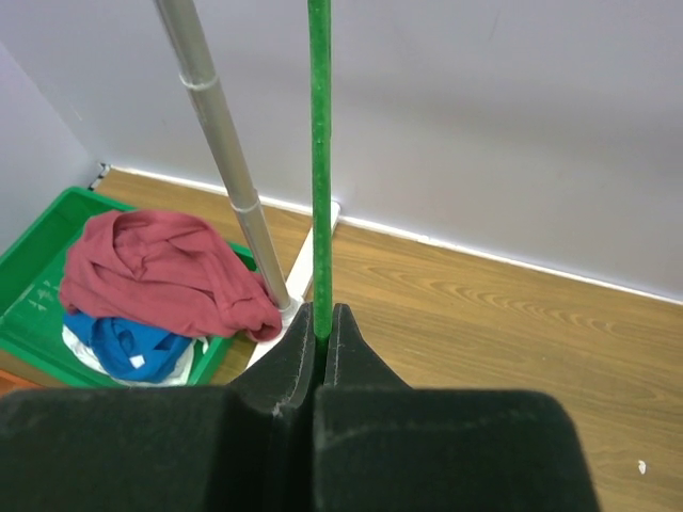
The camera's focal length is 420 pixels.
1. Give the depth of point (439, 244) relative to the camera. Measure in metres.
0.629
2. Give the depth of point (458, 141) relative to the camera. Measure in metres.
0.473
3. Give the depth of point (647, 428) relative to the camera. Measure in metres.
0.483
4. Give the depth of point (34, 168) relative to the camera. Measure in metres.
0.683
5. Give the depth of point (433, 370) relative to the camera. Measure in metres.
0.534
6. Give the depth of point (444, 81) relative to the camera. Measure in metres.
0.418
